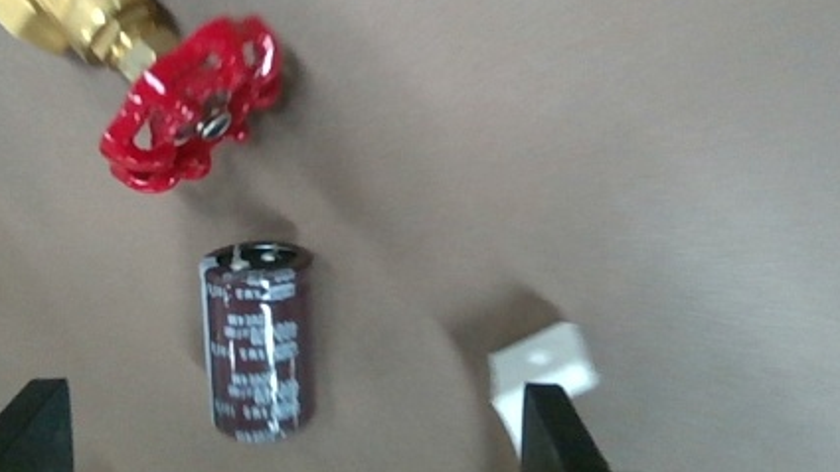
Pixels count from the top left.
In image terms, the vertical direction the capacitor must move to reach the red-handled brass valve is up.
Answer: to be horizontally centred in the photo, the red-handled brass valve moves right.
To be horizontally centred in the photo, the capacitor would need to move right.
